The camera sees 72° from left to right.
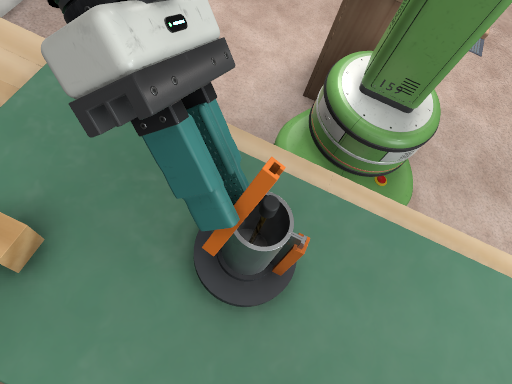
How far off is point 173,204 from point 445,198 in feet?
5.020

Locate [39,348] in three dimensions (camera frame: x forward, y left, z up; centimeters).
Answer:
(33.2, 20.5, -14.8)

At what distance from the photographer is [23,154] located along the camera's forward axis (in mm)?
411

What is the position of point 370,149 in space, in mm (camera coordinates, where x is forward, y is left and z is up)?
(1093, -357, 133)

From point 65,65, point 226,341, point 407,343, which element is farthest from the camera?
point 407,343

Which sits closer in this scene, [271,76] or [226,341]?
[226,341]

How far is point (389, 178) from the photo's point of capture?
1280 mm

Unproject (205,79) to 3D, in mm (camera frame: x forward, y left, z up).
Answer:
(201, 29, 65)

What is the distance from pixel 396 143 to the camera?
1.058m

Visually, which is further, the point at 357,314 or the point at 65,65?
the point at 357,314

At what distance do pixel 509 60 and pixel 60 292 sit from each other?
8.601 feet

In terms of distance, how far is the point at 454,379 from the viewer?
382 millimetres

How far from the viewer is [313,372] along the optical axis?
36.2 cm

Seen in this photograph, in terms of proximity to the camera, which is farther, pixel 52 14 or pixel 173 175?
pixel 52 14

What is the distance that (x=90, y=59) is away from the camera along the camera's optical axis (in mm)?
157

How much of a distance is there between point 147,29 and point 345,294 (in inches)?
13.50

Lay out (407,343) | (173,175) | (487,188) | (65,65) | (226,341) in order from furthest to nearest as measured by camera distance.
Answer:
1. (487,188)
2. (407,343)
3. (226,341)
4. (173,175)
5. (65,65)

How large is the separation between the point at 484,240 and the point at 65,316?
5.546 ft

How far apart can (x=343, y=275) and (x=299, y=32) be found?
179.4cm

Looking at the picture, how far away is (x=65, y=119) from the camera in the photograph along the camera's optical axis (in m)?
0.439

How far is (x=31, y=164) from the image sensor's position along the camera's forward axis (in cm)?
40.7

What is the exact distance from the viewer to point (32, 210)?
1.263 ft

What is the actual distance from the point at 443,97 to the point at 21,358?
2089 mm
